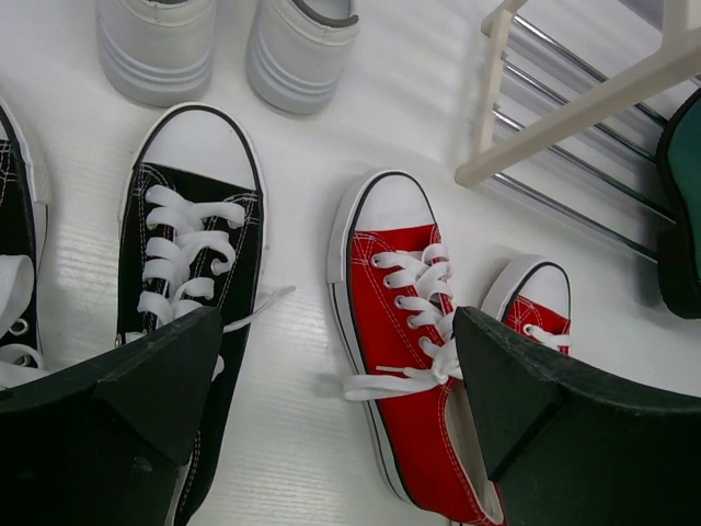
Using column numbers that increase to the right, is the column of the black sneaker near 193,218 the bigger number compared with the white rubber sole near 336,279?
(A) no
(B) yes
A
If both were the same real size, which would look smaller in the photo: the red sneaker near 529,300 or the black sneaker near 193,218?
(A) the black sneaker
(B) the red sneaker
B
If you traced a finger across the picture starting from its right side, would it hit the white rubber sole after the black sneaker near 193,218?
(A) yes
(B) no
B
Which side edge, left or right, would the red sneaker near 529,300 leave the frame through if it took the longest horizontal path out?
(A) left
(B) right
A
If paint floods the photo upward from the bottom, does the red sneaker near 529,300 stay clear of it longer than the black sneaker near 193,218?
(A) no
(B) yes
A
